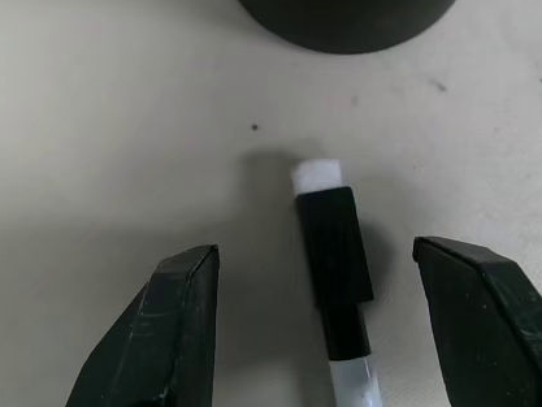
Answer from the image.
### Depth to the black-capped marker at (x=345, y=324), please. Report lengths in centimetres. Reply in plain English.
The camera is separated from the black-capped marker at (x=345, y=324) by 11 cm.

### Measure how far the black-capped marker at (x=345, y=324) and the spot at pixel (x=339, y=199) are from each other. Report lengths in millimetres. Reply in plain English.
The actual distance between the black-capped marker at (x=345, y=324) and the spot at pixel (x=339, y=199) is close to 28 mm.

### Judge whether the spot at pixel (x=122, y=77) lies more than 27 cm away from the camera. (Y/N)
N

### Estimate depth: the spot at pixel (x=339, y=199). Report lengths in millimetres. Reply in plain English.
The range from the camera to the spot at pixel (x=339, y=199) is 117 mm.

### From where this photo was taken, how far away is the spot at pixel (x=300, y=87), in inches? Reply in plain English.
The camera sees the spot at pixel (x=300, y=87) at a depth of 5 in.

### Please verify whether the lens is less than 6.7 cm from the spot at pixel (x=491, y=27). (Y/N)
N

